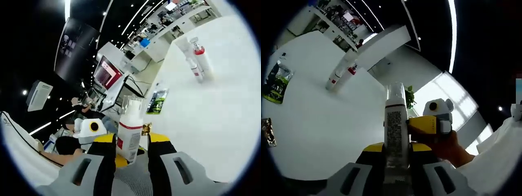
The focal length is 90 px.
Tell me if the red-banded bottle located at (130, 131) is beyond 0.05 meters from the camera. (yes/no)
Yes.
distance from camera to the spot at pixel (201, 99)? Tell me briefly.
Roughly 0.23 meters.
Find out if the spot at pixel (124, 61) is farther than 1.8 meters from the camera
(yes/no)
Yes.
How far are the red-banded bottle located at (130, 131) and the spot at pixel (140, 116) from each other? Tell me briefly.
The distance is about 0.02 meters.
How far into the scene is the spot at pixel (202, 63), counting from the camera? Tell me briefly.
Its depth is about 0.21 meters.
Am I right that the spot at pixel (111, 115) is closer to the camera than the spot at pixel (186, 136), or not? (yes/no)
No.
how far is the spot at pixel (124, 61) from the spot at pixel (186, 136) in real life
Tell me briefly.
Roughly 4.53 meters in a straight line.
How much distance separates the camera from the spot at pixel (182, 30)? Tell me briefly.
Its depth is about 1.35 meters.
